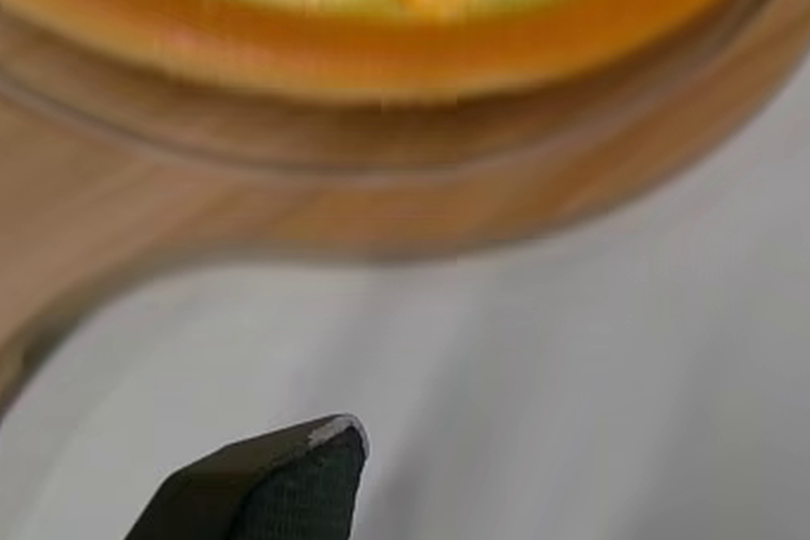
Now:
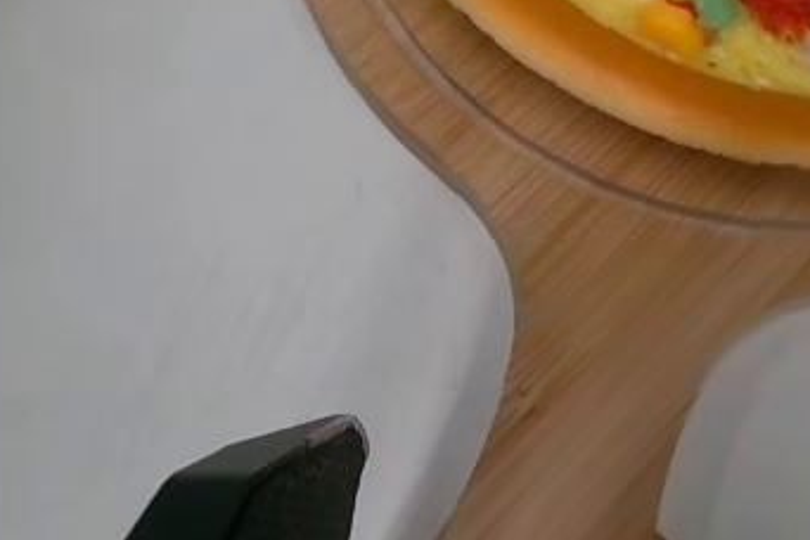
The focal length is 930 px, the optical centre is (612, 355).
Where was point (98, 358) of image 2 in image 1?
out of view
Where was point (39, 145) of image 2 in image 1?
out of view
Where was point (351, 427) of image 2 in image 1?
on the gripper
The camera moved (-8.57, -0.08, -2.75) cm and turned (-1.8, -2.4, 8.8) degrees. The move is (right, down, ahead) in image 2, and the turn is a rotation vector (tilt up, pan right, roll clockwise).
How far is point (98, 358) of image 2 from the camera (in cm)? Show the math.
Same point in image 1: out of view, so can't triangulate
Depth ≈ 15.5 cm
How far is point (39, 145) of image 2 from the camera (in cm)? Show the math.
Same point in image 1: out of view, so can't triangulate
Depth ≈ 16.3 cm
